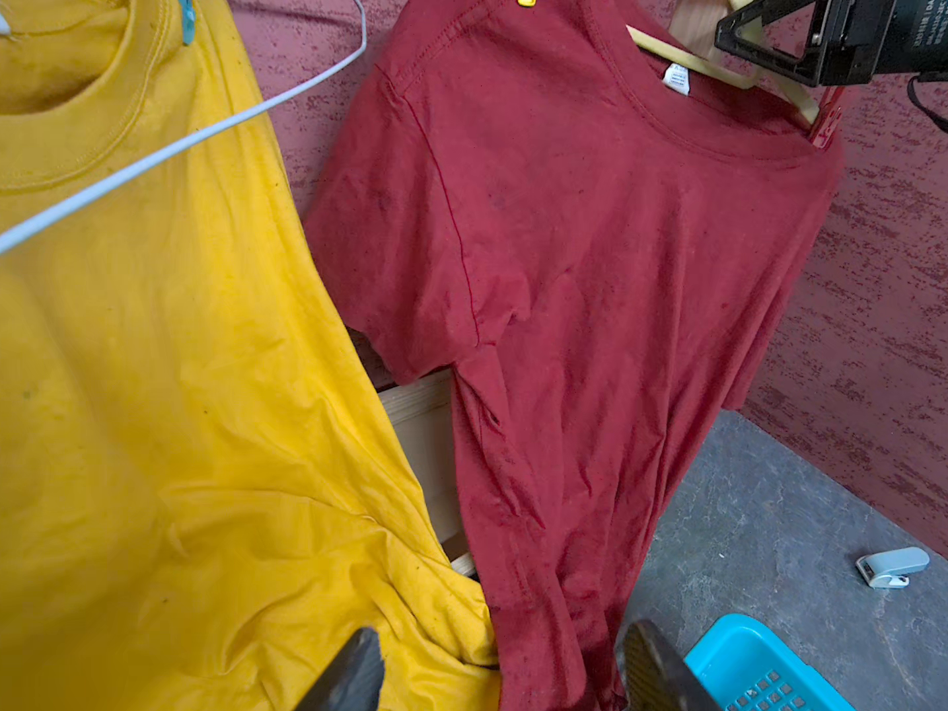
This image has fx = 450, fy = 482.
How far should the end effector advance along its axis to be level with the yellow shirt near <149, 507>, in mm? 119 mm along the approach axis.
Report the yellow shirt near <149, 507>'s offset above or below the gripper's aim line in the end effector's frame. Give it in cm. Shift 6.6 cm down.
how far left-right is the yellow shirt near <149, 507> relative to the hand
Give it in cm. That's 18.4 cm to the left.
